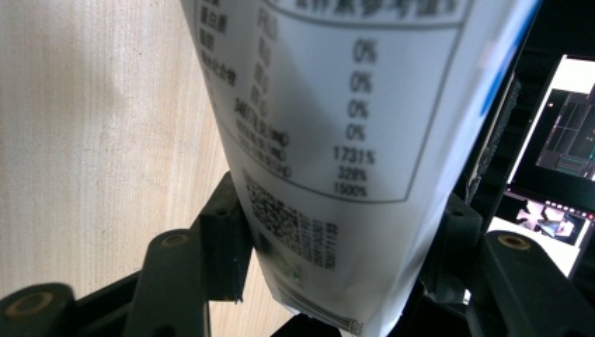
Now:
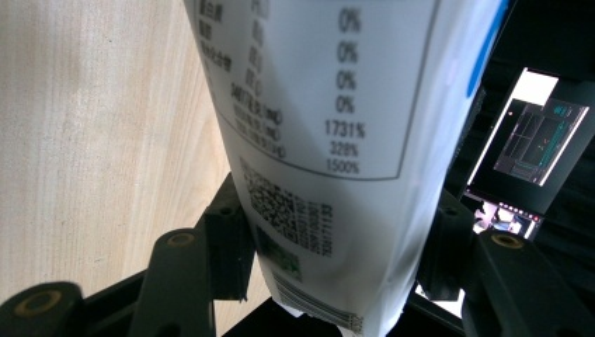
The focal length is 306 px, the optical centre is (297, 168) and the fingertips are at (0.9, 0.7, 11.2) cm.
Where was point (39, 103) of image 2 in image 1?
[79, 116]
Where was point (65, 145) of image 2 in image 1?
[102, 156]
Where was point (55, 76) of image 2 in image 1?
[92, 90]
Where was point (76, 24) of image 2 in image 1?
[109, 40]
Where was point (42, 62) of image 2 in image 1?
[80, 77]
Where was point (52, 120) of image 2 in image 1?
[90, 132]
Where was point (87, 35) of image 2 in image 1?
[119, 50]
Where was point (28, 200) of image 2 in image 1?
[72, 210]
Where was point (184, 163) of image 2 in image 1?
[214, 171]
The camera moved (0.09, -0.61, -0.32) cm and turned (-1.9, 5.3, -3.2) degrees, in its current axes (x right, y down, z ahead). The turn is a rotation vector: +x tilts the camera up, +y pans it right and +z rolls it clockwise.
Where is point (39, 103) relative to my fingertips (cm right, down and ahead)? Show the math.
Same point in image 1: (79, 116)
Lens distortion: small
Without the rotation = (79, 116) rotated by (1.9, -5.3, 3.2) degrees = (35, 87)
Disparity in y = 87 - 103 = -16 px
Pixels from centre = 87 - 168 = -81 px
Depth = (focal length * move down - pixels from centre * move ahead) / disparity = (306 * (-0.61) - (-81) * (-0.32)) / (-16) = (-186.66 - 25.92) / (-16) = -212.58 / (-16) = 13.3 cm
Right of the camera = (x - centre x) * depth / focal length = (39 - 297) * 13.3 / 306 = -11.2 cm
Down from the camera = (y - centre y) * depth / focal length = (103 - 168) * 13.3 / 306 = -2.8 cm
Offset = (right, down, depth) - fingertips = (-11.2, -2.8, 13.3) - (0.9, 0.7, 11.2) = (-12.1, -3.5, 2.1) cm
Is that point where the fingertips would close? no
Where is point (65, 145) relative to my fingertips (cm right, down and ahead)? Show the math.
Same point in image 1: (102, 156)
Lens distortion: small
Without the rotation = (102, 156) rotated by (1.9, -5.3, 3.2) degrees = (60, 132)
Disparity in y = 132 - 145 = -13 px
Pixels from centre = 132 - 168 = -36 px
Depth = (focal length * move down - pixels from centre * move ahead) / disparity = (306 * (-0.61) - (-36) * (-0.32)) / (-13) = (-186.66 - 11.52) / (-13) = -198.18 / (-13) = 15.2 cm
Right of the camera = (x - centre x) * depth / focal length = (65 - 297) * 15.2 / 306 = -11.5 cm
Down from the camera = (y - centre y) * depth / focal length = (145 - 168) * 15.2 / 306 = -1.1 cm
Offset = (right, down, depth) - fingertips = (-11.5, -1.1, 15.2) - (0.9, 0.7, 11.2) = (-12.4, -1.8, 4.0) cm
Is that point where the fingertips would close? no
